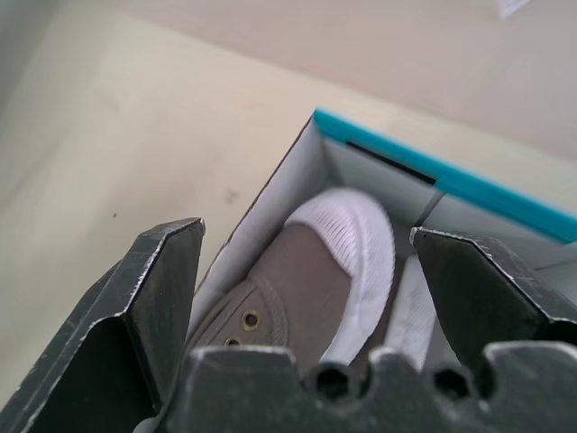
Can you tell me whether the surface at (499, 210) or the surface at (145, 352) is closer to the camera? Return JSON. Answer: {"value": "surface at (145, 352)"}
Seen from the camera, which is farther off, the surface at (447, 299) or the surface at (500, 214)? Return JSON. Answer: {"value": "surface at (500, 214)"}
Ranking the surface at (343, 303) and the surface at (466, 263) by distance from the camera, which comes out farther? Return JSON. Answer: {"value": "surface at (343, 303)"}
Find the real distance, not the image one, between the surface at (145, 352) and the surface at (466, 263). Use inches. Return JSON. Answer: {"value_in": 2.6}
Find the distance between the surface at (405, 326) and the camera. Use inches. Return JSON. Answer: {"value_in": 6.6}
